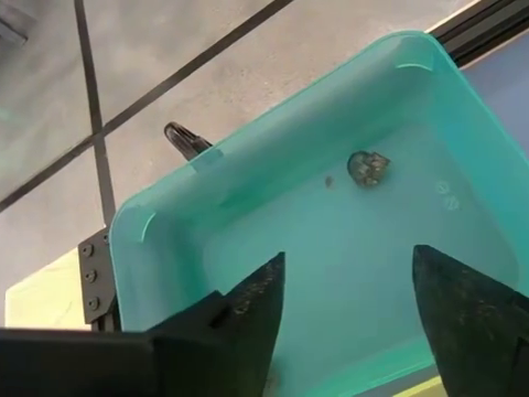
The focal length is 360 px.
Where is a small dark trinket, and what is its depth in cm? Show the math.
Location: (368, 167)
Endpoints: (347, 163), (385, 174)
Span in the image = √((385 − 347)² + (174 − 163)²) = 40 px
Actual span ≈ 2.2 cm
Depth = focal length × actual span ÷ span in the image = 360 × 2.2 ÷ 40 = 19.8 cm
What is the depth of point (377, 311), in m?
0.186
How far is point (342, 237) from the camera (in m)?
0.203
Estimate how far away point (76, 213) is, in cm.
150.6
